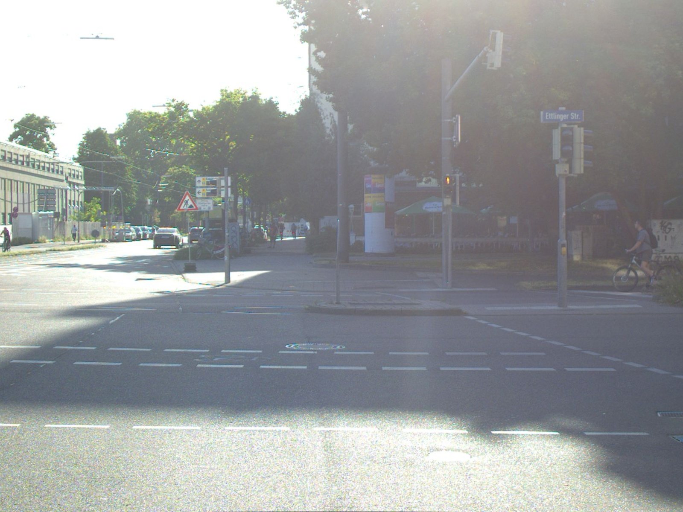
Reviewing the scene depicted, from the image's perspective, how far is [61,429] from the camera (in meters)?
11.3

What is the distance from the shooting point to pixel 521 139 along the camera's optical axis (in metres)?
44.6

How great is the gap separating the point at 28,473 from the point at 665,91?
3546 centimetres

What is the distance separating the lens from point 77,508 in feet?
26.7

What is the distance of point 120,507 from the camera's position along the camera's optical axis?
27.0ft

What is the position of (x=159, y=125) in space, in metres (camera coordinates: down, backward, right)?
(-7.00, -78.54, -9.79)

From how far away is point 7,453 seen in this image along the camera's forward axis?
10.0 meters

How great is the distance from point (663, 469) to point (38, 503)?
422 cm

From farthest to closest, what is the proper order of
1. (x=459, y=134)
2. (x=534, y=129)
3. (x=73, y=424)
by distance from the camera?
(x=534, y=129) → (x=459, y=134) → (x=73, y=424)

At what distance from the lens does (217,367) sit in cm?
1640

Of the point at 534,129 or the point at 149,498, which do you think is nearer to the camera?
the point at 149,498

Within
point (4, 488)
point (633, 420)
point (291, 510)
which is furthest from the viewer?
point (633, 420)

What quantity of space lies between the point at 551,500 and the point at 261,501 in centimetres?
176

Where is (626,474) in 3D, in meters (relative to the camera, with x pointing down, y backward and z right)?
(1.44, -9.74, 1.90)

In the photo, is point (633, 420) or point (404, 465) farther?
point (633, 420)

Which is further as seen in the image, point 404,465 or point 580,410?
point 580,410

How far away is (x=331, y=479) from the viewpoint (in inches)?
368

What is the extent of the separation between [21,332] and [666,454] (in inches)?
469

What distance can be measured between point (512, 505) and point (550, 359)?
9.48m

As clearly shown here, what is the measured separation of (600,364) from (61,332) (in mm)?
7716

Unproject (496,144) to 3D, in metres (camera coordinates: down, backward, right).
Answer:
(-3.40, -44.72, 4.72)

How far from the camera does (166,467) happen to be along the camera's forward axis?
31.5ft

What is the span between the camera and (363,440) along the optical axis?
11.0m
